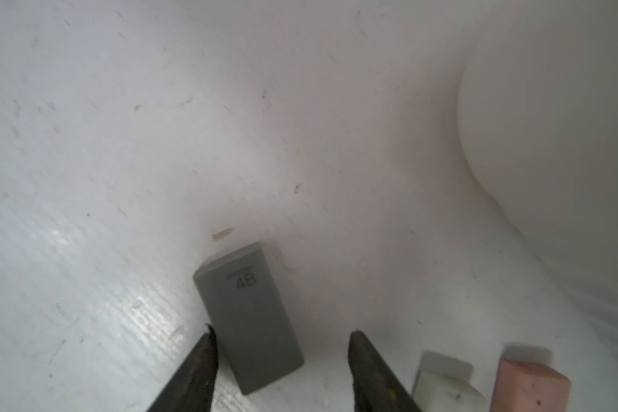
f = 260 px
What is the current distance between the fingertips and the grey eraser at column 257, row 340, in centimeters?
1.1
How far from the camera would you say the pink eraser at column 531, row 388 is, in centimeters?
10.4
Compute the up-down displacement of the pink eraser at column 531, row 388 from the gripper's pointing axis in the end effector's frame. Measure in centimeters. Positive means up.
-2.4
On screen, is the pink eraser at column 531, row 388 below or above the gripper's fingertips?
below
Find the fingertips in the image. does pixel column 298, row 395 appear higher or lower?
lower
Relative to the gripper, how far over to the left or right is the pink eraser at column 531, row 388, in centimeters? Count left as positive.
-10.2
